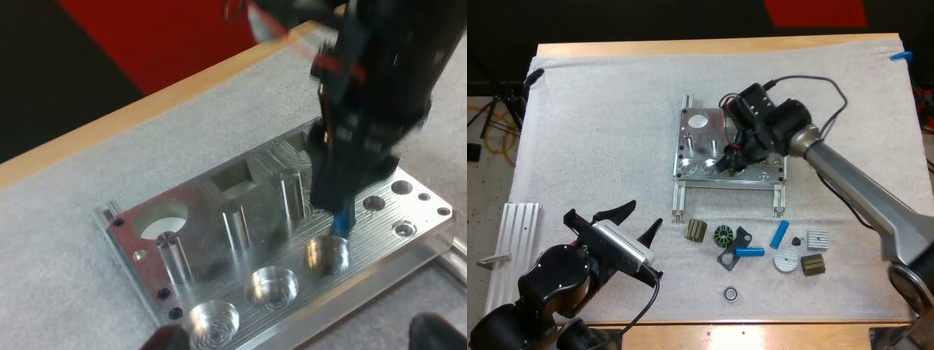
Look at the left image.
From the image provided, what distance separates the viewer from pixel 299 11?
0.289 metres

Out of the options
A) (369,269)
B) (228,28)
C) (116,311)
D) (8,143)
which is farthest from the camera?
(228,28)

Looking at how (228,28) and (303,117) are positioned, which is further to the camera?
(228,28)

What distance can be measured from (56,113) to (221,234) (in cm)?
65.4

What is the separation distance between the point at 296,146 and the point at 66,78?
0.590 m

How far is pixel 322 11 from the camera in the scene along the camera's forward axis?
0.937 ft

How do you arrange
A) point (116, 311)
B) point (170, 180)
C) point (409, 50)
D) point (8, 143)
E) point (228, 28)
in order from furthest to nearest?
point (228, 28) > point (8, 143) > point (170, 180) > point (116, 311) > point (409, 50)

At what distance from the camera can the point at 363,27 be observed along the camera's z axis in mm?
276

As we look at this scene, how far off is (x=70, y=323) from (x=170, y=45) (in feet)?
2.283

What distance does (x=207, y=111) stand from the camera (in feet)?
2.359

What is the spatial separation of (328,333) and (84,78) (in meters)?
0.733

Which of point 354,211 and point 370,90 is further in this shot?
point 354,211

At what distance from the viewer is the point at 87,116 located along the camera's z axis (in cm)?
108.6

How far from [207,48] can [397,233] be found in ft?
2.567

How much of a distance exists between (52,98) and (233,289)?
69.6 cm

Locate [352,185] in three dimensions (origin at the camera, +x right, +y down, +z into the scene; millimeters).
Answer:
(68, 6, 330)

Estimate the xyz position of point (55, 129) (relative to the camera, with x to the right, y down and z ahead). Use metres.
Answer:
(-0.313, -0.080, 1.060)

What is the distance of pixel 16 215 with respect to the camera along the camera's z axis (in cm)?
63.6

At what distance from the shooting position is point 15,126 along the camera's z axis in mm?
1013

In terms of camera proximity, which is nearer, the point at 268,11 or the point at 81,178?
the point at 268,11

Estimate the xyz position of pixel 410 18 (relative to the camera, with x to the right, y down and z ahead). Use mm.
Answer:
(80, -71, 262)

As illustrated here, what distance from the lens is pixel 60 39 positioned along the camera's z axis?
38.66 inches

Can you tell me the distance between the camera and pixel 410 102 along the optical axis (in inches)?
11.71
